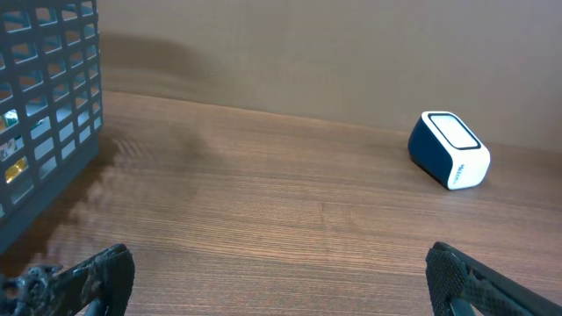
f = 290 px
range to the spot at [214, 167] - 0.422 metres
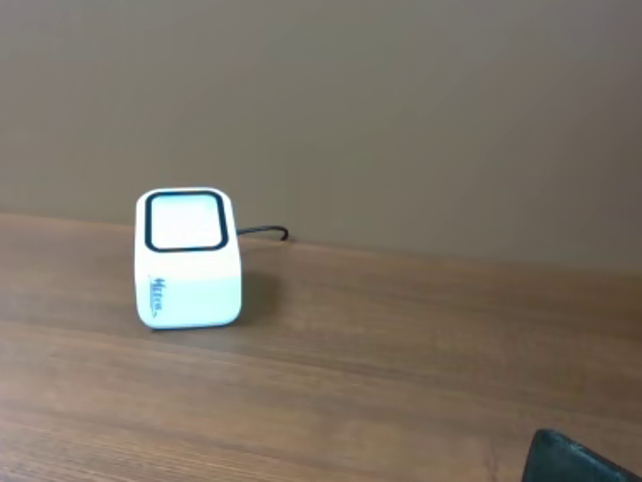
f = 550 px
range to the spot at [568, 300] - 0.567 metres
